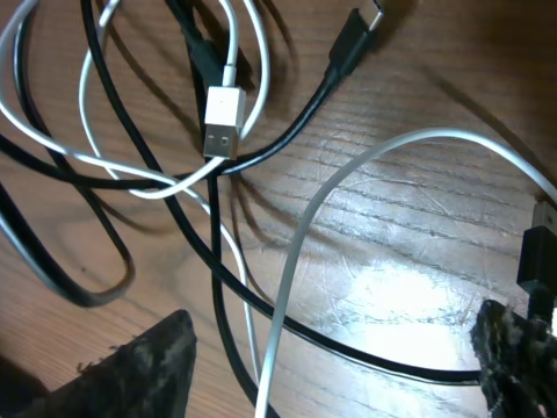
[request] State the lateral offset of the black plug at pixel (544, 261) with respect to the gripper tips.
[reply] It's 0.061 m right.
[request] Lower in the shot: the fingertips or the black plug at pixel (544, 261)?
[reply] The fingertips are lower in the shot.
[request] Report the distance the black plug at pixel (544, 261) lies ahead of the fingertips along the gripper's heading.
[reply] I'd say 0.017 m.
